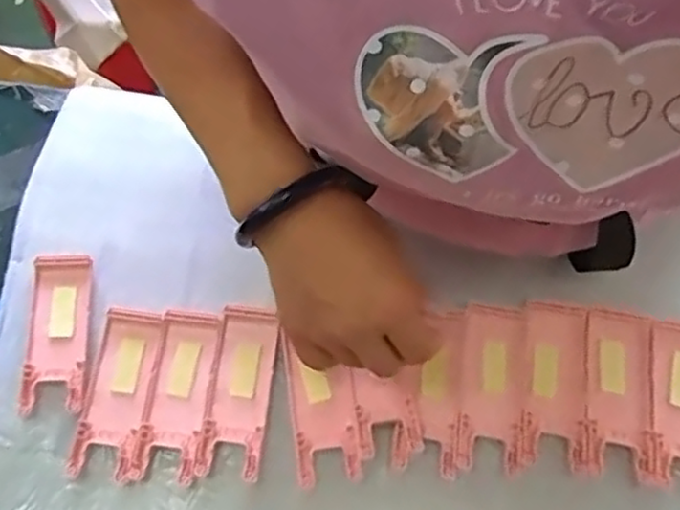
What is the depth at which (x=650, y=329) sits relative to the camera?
47.8cm

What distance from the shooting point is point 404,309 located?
38.2 centimetres

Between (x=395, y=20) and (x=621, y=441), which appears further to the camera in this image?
(x=621, y=441)

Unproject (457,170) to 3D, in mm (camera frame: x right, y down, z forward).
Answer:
(48, -36, 286)

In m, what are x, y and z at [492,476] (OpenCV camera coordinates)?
(0.092, 0.132, 0.450)

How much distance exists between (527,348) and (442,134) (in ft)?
0.81

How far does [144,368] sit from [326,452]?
5.05 inches

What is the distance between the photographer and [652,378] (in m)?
0.47

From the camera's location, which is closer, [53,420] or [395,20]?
[395,20]

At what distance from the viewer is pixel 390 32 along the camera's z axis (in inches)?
9.72

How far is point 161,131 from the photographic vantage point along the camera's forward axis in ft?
1.71

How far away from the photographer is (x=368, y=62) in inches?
9.99

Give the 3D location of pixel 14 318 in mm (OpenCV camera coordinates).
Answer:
(-217, 40, 462)

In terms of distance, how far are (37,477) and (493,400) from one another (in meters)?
0.28

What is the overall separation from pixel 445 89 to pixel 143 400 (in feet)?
0.98

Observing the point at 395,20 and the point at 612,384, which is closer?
the point at 395,20

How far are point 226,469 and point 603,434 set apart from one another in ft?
0.77

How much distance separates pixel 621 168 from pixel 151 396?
1.037 feet

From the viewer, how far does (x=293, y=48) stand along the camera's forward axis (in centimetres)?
24.8

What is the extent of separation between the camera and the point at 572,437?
45.7 centimetres

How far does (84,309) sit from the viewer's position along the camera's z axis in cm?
47.1
